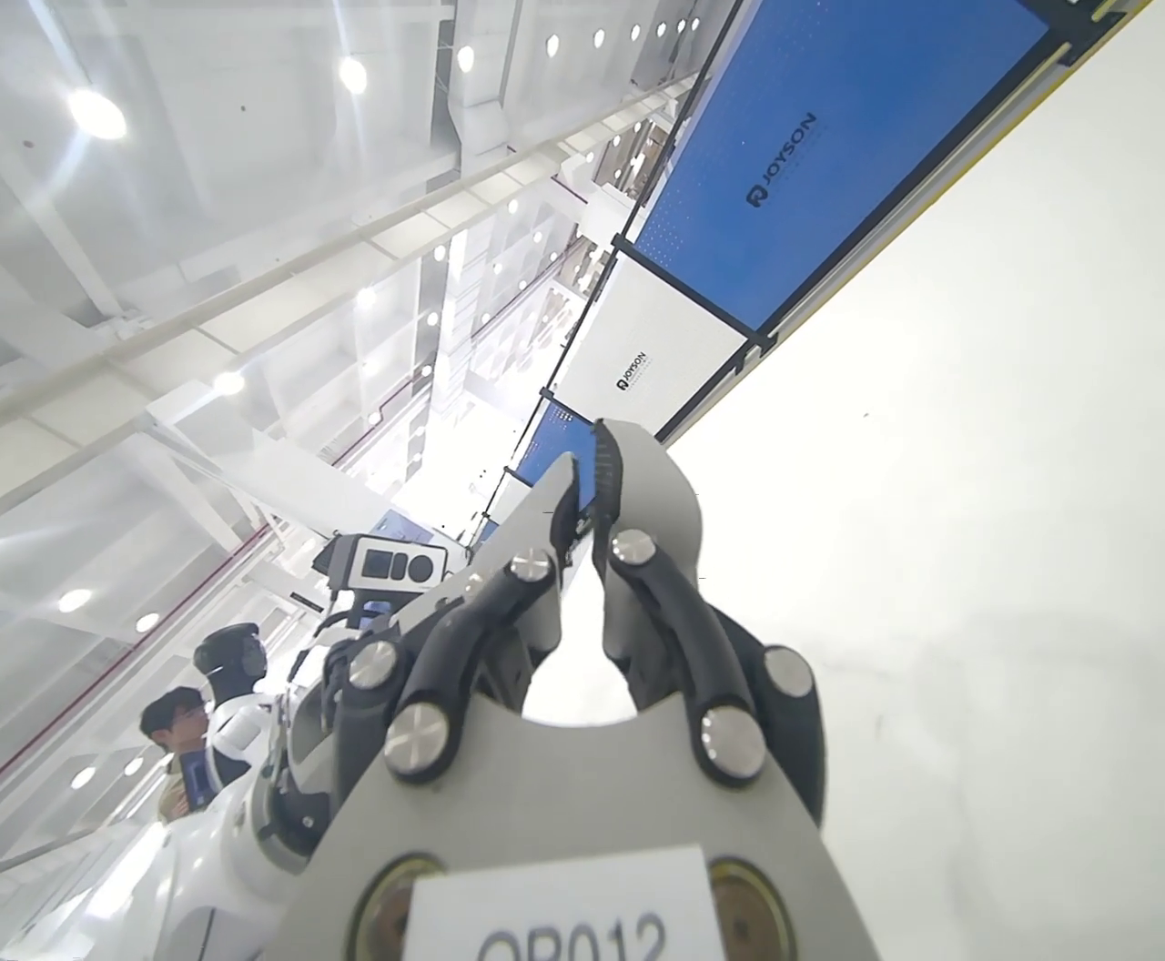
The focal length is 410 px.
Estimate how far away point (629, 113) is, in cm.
549.9
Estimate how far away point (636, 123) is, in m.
5.495
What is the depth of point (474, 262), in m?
4.960
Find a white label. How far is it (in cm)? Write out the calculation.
Location: (644, 905)
Edge pixels: (411, 903), (712, 903)
Size in pixels = 712 - 411 = 301 px
Actual size ≈ 3.4 cm
Distance from the camera = focal length × actual size / size in pixels = 410 × 3.4 / 301 = 4.6 cm
